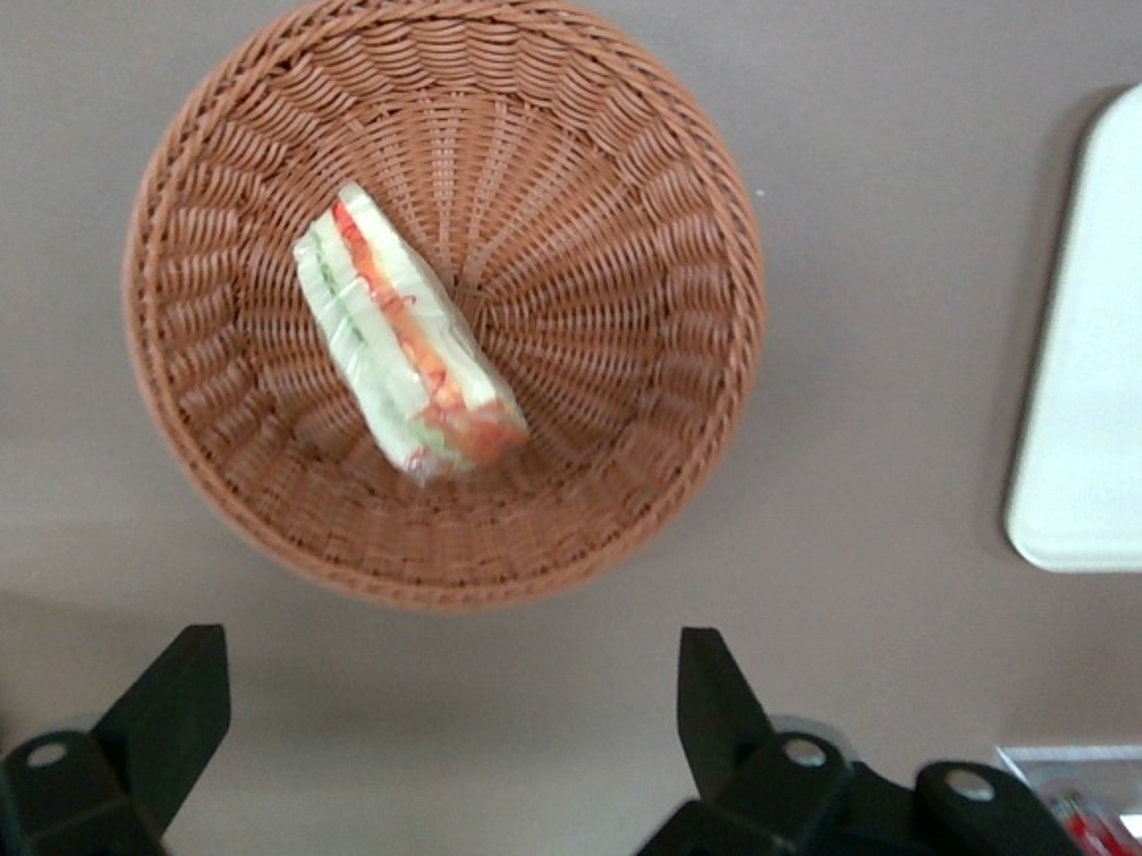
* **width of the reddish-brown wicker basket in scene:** 287 mm.
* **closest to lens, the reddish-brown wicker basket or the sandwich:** The sandwich.
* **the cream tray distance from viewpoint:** 417 mm.
